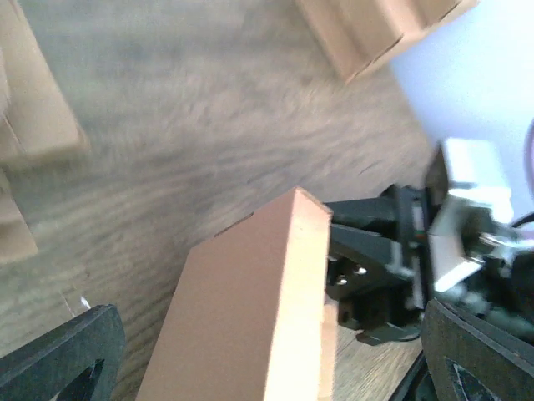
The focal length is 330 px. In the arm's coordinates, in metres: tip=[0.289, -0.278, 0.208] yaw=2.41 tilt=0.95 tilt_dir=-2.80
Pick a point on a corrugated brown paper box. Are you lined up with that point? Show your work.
Corrugated brown paper box: at (249, 332)
Going straight down, the gripper lands at: (127, 326)
Gap right in the picture ≈ 0.028 m
Gap up in the picture ≈ -0.003 m
Picture right, in the arm's axes = (cos(yaw), sin(yaw)) = (cos(2.41), sin(2.41)) = (-0.744, 0.668)
Picture up, in the arm's axes = (-sin(yaw), cos(yaw)) = (-0.668, -0.744)
Move = gap right × picture right + gap up × picture up = 0.028 × (-0.744, 0.668) + (-0.003) × (-0.668, -0.744) = (-0.019, 0.021) m
Goal = tip + move = (0.289, -0.278) + (-0.019, 0.021) = (0.270, -0.257) m
Distance to move = √((-0.019)² + 0.021²) = 0.028 m
Lined up (within 0.02 m)? 0.028 ≥ 0.02, so no
